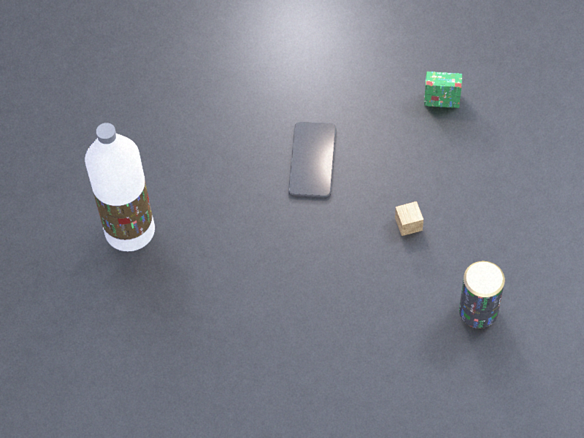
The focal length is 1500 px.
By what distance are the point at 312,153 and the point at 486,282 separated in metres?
0.443

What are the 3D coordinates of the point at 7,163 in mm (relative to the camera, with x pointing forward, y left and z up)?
(2706, 512, 101)

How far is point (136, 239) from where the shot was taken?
8.458ft

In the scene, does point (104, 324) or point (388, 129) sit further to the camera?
point (388, 129)

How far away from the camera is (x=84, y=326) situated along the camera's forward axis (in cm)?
253.6

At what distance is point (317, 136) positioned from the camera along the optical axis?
2.707 m

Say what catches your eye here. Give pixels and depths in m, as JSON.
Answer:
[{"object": "bottle", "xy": [120, 190], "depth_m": 2.434}, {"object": "block", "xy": [409, 218], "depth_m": 2.581}]

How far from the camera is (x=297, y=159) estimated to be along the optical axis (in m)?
2.683

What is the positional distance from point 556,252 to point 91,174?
0.805 m

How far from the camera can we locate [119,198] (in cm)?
245.4

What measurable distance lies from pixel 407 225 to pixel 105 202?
0.519 meters

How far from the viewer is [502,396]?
8.040 ft

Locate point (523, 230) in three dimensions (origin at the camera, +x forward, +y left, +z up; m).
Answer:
(2.607, -0.401, -0.020)

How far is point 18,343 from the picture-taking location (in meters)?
2.524

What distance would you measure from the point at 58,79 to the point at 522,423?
1066 millimetres

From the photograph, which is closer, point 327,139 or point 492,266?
point 492,266

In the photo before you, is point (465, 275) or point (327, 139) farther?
point (327, 139)

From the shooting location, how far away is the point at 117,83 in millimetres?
2788
